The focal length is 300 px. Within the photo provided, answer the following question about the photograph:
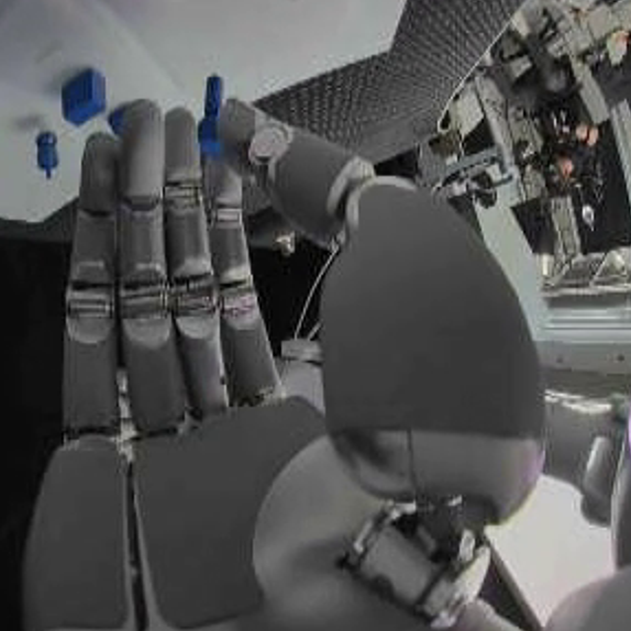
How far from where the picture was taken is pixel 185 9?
3.76 inches

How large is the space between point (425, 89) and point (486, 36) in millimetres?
98

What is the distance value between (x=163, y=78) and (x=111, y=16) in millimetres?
55

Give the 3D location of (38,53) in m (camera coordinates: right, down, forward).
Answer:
(-0.128, -0.089, 0.072)

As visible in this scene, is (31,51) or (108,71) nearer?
(31,51)

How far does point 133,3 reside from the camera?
7.9 centimetres

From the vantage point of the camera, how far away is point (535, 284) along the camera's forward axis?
2.289 metres

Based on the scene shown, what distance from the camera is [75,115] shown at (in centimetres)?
10.0

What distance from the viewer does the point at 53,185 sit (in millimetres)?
180

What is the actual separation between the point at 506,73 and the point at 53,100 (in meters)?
2.401

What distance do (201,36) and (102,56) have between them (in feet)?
0.178

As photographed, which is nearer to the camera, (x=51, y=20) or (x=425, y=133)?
(x=51, y=20)

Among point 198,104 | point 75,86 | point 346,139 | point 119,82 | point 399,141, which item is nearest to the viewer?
point 75,86

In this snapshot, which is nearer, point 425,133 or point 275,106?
point 275,106

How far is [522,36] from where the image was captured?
1.286m

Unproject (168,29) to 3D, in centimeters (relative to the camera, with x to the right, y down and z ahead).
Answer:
(-7.2, -10.9, 10.2)

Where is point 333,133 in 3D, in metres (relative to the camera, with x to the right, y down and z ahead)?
(0.026, -0.184, 0.344)

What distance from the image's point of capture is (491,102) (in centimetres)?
184.4

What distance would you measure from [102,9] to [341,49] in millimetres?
164

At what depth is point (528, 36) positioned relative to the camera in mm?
1265

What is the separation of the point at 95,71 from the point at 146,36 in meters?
0.032

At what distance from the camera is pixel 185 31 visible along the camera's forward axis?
0.108 metres

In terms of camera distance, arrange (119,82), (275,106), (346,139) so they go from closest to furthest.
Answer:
(119,82) → (275,106) → (346,139)
